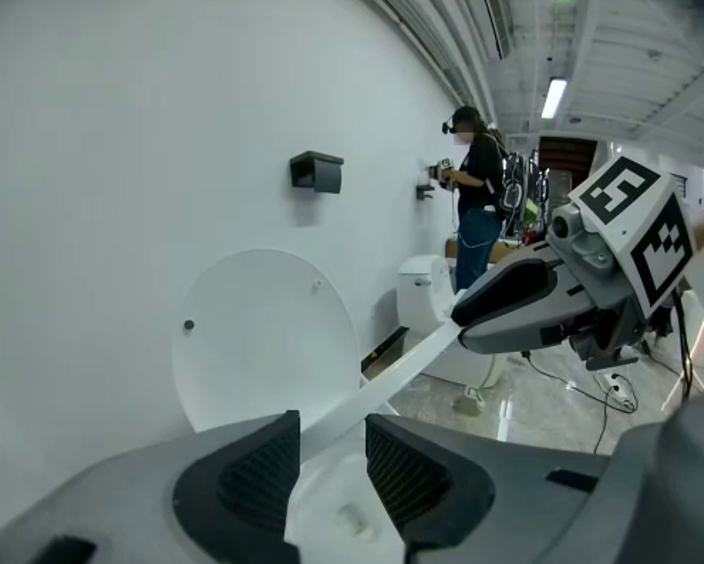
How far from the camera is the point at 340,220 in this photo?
0.937 meters

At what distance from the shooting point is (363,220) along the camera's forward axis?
1.066m

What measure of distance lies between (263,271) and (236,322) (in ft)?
0.335

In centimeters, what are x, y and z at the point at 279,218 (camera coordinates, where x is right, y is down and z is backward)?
(-24.0, -21.8, -69.4)

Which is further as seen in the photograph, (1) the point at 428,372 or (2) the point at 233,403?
(1) the point at 428,372

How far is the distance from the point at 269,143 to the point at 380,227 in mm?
729

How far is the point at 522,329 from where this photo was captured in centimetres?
12.5

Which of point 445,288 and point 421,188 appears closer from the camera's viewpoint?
point 445,288

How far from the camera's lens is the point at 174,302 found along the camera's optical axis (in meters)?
0.452

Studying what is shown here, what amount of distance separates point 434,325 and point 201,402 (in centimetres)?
105.0

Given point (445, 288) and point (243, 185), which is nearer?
point (243, 185)

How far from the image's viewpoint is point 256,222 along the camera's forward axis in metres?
0.630

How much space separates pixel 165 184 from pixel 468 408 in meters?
1.403

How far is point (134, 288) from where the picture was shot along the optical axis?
1.211 ft

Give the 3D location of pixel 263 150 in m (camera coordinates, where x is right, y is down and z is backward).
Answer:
(-0.271, -0.432, -0.612)

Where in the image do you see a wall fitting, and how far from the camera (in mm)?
(317, 170), 670 mm

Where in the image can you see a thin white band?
(403,368)

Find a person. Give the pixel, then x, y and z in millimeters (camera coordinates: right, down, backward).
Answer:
(478, 188), at (821, -614, -1279)

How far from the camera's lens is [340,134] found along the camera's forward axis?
87.6 centimetres

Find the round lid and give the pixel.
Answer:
(259, 331)

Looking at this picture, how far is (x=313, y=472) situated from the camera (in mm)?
372
